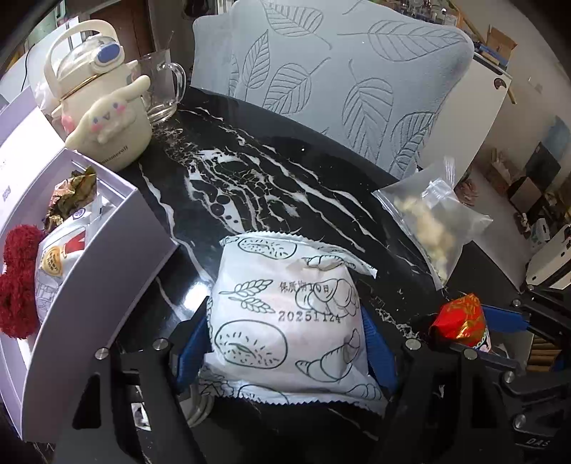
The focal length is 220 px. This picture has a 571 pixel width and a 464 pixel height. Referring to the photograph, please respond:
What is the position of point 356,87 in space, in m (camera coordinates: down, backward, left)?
(-0.232, -0.256, -0.108)

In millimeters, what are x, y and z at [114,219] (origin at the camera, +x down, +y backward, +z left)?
(-11, -86, 86)

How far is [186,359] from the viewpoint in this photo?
6.8cm

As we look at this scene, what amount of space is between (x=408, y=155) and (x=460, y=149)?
8.9cm

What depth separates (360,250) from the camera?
0.14 m

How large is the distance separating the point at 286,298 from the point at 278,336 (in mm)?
15

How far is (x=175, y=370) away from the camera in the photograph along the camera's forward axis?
0.06m

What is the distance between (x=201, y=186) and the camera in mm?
174

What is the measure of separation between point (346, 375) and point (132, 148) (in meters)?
0.27

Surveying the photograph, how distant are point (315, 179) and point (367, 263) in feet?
0.27

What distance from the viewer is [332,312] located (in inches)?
3.22

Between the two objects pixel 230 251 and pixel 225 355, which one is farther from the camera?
pixel 230 251

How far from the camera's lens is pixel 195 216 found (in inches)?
6.17

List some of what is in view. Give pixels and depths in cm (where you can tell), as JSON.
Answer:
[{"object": "red yarn ball", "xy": [18, 282]}, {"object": "white bag", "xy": [286, 318], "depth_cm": 7.8}, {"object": "table", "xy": [250, 186], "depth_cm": 17.4}, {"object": "clear bag", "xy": [432, 221]}, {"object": "silver packet", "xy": [57, 264]}, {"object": "gold-wrapped sweet", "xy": [71, 200]}]

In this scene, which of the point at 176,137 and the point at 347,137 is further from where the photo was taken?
the point at 347,137

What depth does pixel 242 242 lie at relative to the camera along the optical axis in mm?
103

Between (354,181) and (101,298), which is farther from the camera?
(354,181)

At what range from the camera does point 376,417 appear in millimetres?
86
